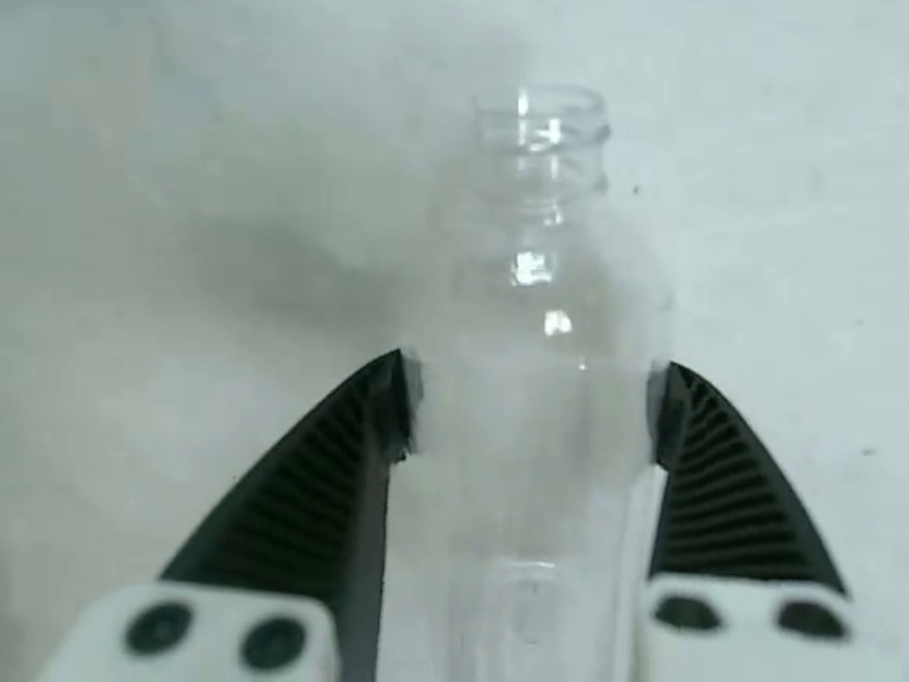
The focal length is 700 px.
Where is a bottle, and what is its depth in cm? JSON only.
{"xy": [538, 345], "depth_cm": 13.0}
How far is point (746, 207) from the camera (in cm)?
11.9
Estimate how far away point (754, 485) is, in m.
0.099
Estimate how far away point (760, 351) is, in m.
0.131
